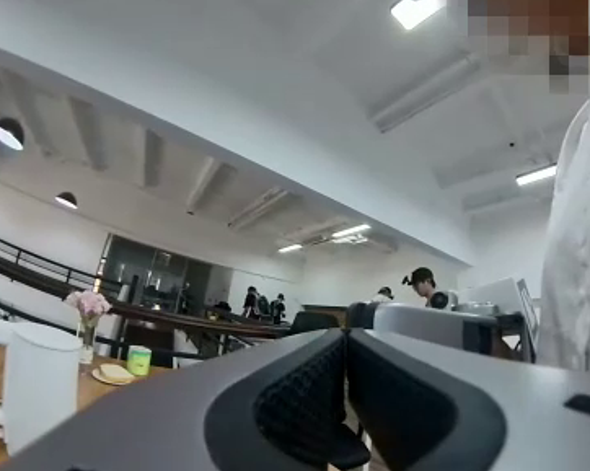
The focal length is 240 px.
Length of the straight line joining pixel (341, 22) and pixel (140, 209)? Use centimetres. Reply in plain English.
Measured point to point, pixel (341, 22) and pixel (140, 209) are 623cm apart.
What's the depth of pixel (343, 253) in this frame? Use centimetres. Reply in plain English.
The camera is separated from pixel (343, 253) by 635cm.
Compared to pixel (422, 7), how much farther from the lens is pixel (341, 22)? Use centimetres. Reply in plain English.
Along the viewing axis, pixel (341, 22) lies beyond pixel (422, 7) by 87cm.
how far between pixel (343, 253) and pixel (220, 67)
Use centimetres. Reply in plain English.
The vector from pixel (343, 253) to pixel (220, 67) has a length of 525cm.
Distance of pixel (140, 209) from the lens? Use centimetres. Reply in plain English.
Along the camera's viewing axis, pixel (140, 209) is 603cm out.
